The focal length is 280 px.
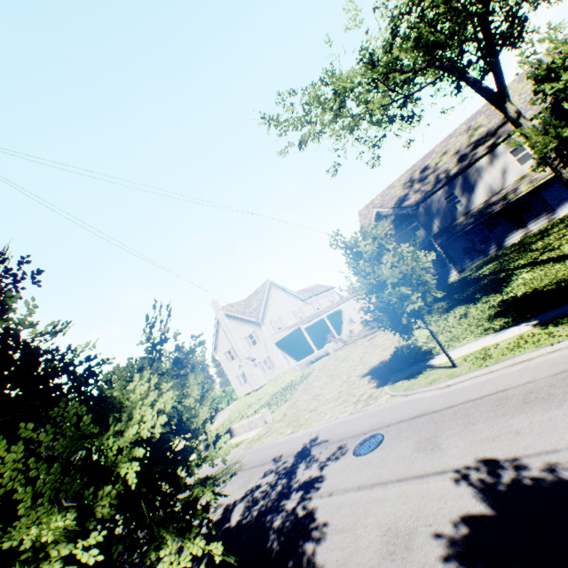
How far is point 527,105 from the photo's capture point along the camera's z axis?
20.8 meters

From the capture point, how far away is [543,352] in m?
7.82

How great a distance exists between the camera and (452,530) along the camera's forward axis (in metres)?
4.51

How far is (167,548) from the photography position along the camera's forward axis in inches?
101

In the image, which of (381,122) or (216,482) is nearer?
(216,482)

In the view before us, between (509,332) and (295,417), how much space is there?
38.8ft

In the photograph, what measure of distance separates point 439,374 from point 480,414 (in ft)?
11.6

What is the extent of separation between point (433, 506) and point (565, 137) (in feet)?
29.5

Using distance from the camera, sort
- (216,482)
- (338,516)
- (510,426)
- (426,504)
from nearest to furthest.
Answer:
1. (426,504)
2. (510,426)
3. (338,516)
4. (216,482)

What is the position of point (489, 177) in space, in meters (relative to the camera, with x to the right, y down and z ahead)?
(15.87, -8.26, 21.94)

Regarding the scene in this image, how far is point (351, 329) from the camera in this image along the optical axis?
3347cm

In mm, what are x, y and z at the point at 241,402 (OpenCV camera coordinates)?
(-5488, 15423, 36969)

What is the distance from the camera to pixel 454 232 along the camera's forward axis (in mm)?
22891

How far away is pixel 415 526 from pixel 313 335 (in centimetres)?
3443

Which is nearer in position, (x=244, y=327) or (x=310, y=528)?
(x=310, y=528)

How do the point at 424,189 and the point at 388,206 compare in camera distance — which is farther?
the point at 388,206

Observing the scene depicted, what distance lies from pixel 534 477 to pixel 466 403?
3354 millimetres

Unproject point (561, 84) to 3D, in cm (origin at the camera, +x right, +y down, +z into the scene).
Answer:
(734, -527, 751)

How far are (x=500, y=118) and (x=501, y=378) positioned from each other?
24.1 meters

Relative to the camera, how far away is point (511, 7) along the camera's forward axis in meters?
10.1

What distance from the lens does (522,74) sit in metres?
23.4

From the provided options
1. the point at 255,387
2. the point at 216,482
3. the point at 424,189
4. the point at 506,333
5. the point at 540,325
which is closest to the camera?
the point at 540,325

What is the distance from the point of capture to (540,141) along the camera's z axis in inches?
295
